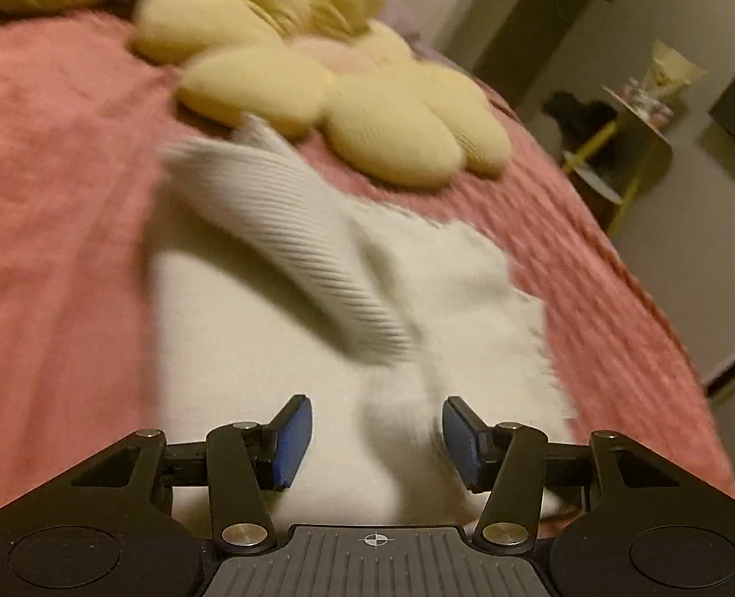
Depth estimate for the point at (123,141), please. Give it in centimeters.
Roughly 30.8cm.
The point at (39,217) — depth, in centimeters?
Roughly 23.0cm.
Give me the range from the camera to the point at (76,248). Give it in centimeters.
Roughly 22.8cm.
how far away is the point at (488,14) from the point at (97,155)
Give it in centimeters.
Roughly 394.6cm.
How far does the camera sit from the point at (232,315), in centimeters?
Roughly 19.4cm.
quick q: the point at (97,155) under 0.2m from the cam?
No.
